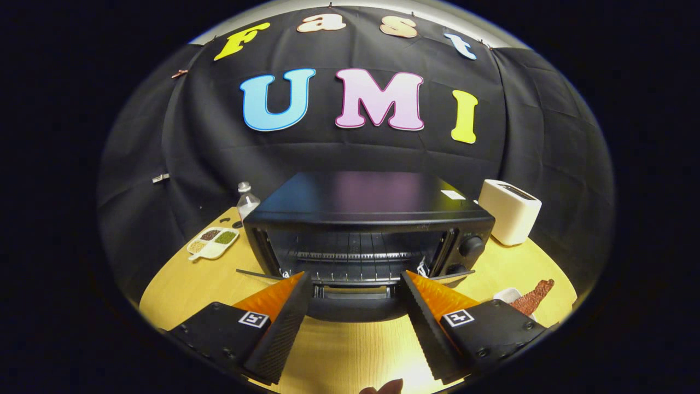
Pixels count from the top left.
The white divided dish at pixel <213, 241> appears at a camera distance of 361 mm.
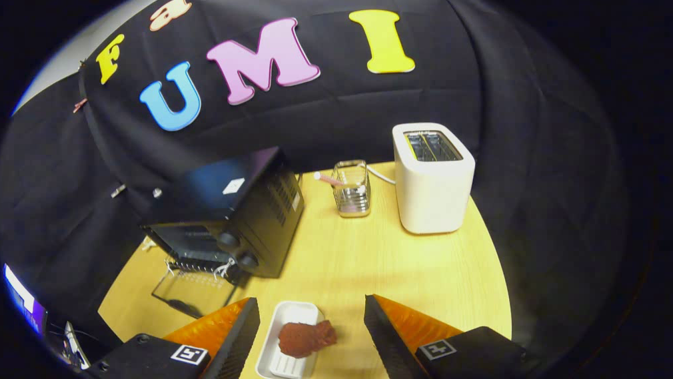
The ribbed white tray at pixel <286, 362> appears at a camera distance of 198 mm.
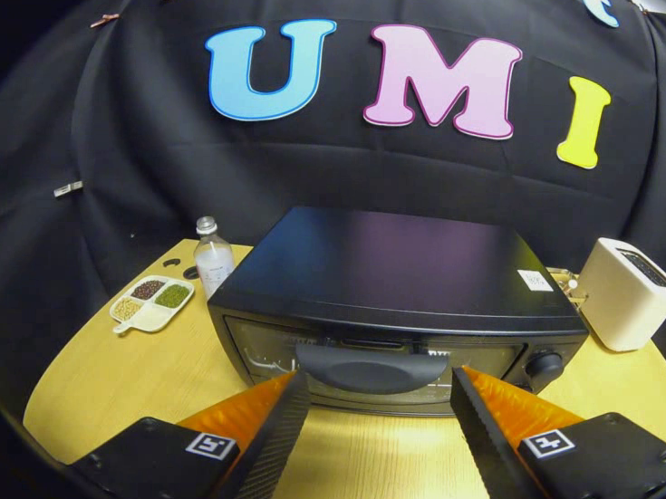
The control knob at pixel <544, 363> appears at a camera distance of 174 mm.
